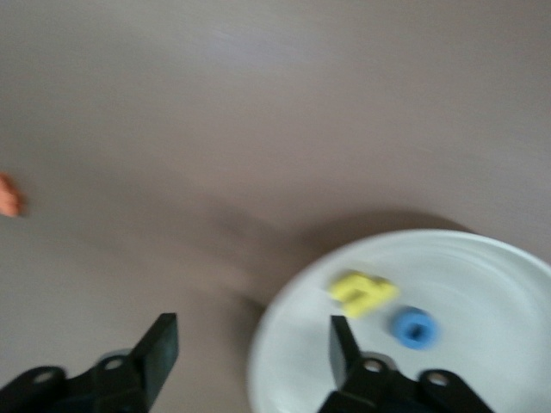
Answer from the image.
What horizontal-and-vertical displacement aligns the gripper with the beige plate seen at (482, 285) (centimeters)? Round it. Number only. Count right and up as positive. [13, 1]
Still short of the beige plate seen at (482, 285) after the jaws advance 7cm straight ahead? Nope
